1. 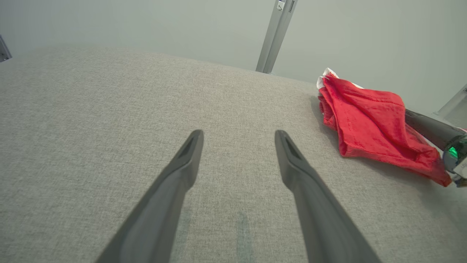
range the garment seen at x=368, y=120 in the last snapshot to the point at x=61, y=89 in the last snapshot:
401 mm
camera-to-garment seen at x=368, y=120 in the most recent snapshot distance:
231 mm
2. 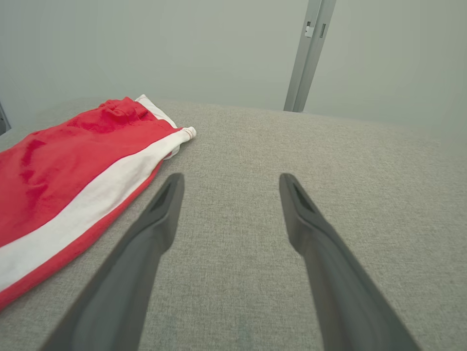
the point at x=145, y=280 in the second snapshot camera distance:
69 mm
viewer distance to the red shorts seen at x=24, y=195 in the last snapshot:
180 mm
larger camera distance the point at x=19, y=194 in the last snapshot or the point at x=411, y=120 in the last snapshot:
the point at x=411, y=120 in the last snapshot
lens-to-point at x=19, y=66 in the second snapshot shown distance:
672 mm
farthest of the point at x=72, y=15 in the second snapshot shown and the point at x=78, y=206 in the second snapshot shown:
the point at x=72, y=15 in the second snapshot shown
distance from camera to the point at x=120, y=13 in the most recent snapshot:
601 mm
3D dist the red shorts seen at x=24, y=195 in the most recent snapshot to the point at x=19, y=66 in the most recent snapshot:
785 mm
